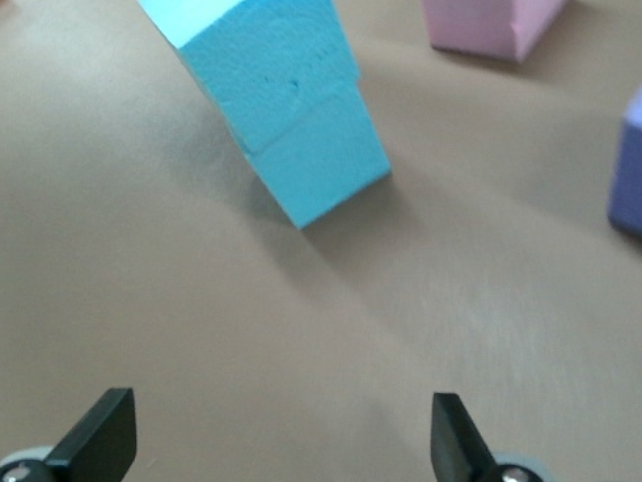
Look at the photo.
The 3D distance between the surface at (173,219) and the surface at (319,257) comes to 11.1 cm.
The surface at (319,257) appears at a camera distance of 26.2 cm.
Weighing the surface at (537,189) against the surface at (581,312) for camera distance, the nearer is the surface at (581,312).
The straight-line distance between the surface at (537,189) and the surface at (113,56) is 41.3 cm.
A straight line from the surface at (581,312) to the surface at (208,1) would be 18.8 cm long.
The distance between the lens and the surface at (112,288) is 30.6 cm.
The surface at (173,219) appears at a camera distance of 32.0 cm.
